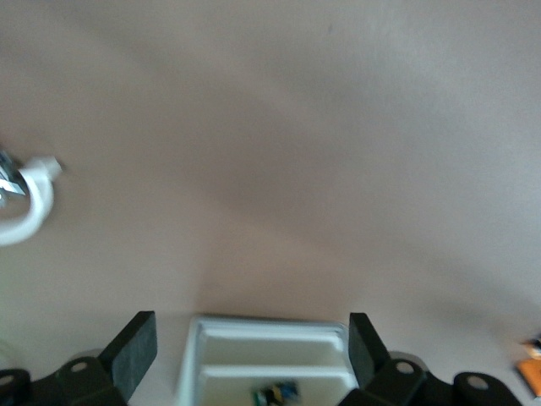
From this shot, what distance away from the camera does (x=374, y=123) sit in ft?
1.183

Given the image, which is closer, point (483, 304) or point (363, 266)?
point (363, 266)

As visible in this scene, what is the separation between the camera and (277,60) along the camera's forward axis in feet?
1.007

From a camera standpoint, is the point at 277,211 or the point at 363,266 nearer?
the point at 277,211

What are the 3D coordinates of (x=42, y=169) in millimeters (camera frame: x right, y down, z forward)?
(-236, -38, 332)

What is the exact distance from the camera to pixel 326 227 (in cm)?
45.5

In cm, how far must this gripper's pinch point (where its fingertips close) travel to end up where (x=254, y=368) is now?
39.5

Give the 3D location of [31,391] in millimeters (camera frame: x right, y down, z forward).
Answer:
(-75, 57, 101)

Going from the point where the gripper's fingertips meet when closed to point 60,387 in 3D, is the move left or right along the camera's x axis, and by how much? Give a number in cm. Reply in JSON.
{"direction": "left", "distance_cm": 5.4}

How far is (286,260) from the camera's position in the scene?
1.606 ft

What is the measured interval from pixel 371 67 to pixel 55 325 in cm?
59.0

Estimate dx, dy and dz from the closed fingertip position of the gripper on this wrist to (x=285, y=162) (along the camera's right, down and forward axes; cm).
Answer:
(2.4, -11.3, 21.6)

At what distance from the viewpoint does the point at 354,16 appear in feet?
0.954

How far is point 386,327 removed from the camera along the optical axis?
65.6 centimetres

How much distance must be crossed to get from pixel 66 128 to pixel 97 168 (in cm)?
5.0

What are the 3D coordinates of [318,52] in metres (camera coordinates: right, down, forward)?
(0.042, -0.145, 0.307)

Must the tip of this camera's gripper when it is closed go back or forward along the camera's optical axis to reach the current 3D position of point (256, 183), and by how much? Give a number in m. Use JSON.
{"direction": "forward", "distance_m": 0.230}

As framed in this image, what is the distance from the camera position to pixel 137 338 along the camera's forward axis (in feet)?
0.427

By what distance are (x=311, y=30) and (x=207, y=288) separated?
0.385 m

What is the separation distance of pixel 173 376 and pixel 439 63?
2.355 ft

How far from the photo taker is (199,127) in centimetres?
34.1

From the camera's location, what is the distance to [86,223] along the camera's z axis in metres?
0.402

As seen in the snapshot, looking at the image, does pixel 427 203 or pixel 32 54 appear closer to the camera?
pixel 32 54

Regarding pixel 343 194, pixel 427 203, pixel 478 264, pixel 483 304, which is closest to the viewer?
pixel 343 194

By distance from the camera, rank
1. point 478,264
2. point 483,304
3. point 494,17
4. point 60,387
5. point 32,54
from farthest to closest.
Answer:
1. point 483,304
2. point 478,264
3. point 494,17
4. point 32,54
5. point 60,387

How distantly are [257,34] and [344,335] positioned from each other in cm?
52.2

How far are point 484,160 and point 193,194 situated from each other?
367 millimetres
